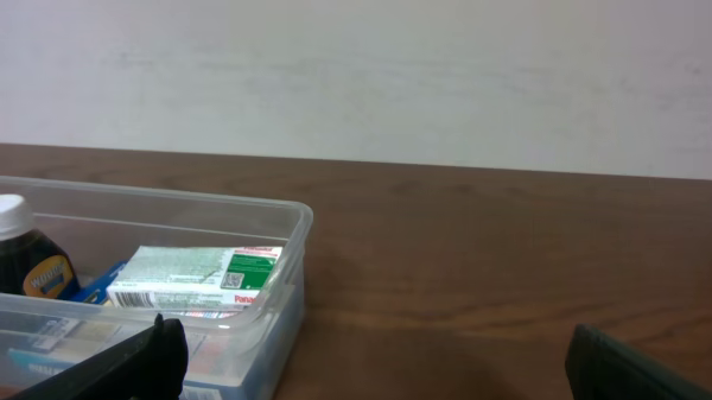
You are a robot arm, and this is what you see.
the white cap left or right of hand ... left
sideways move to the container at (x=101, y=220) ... left by 0.24 m
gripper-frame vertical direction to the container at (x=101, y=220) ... down
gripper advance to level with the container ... 0.22 m
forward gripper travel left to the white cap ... 0.16 m
